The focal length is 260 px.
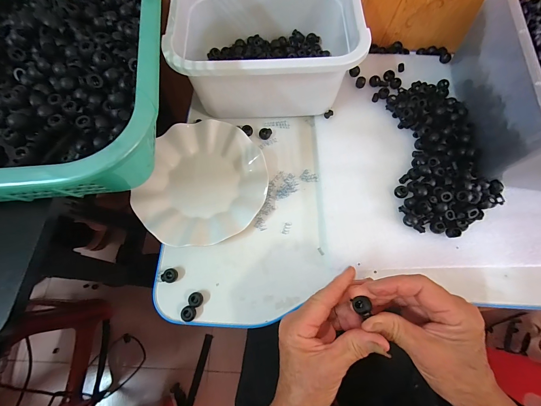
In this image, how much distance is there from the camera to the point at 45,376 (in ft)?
2.713

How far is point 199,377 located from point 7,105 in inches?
35.44

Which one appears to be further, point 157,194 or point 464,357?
point 157,194

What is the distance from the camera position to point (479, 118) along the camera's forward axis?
1.224ft

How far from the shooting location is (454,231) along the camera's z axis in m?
0.347

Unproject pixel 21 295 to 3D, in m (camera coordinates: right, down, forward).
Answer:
(-0.230, 0.085, 0.241)

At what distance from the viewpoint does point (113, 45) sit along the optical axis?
0.276 m

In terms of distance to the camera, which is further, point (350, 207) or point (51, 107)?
point (350, 207)

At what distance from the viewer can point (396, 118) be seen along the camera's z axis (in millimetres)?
421

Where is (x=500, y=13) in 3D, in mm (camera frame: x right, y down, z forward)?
(296, -244, 337)

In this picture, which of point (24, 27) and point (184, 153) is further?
point (184, 153)

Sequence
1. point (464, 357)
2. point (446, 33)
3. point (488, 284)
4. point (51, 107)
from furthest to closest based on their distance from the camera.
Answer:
1. point (446, 33)
2. point (488, 284)
3. point (51, 107)
4. point (464, 357)

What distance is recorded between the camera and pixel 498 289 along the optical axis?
1.148ft

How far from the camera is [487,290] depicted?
35.0 cm

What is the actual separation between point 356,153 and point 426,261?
0.594 ft

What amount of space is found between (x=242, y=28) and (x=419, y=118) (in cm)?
32.4

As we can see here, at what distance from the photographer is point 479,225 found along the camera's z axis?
363mm

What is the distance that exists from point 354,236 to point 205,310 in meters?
0.216

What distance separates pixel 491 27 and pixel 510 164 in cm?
19.4

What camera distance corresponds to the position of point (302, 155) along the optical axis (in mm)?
408

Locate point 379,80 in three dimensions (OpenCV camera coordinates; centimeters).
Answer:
(18.2, -20.5, 43.7)

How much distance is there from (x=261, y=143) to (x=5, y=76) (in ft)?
0.984

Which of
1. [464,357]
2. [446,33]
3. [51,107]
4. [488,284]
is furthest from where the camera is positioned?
[446,33]
